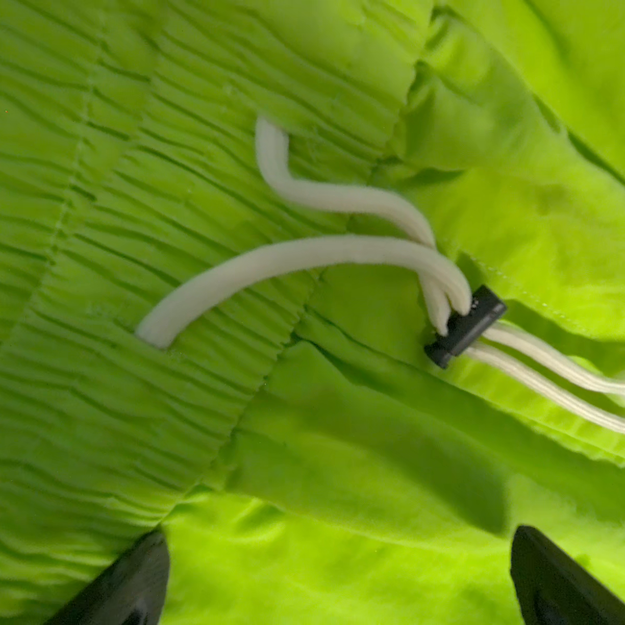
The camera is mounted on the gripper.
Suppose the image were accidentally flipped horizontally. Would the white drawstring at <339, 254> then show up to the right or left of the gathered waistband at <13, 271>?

left

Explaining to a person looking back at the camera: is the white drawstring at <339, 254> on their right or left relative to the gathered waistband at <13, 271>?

left

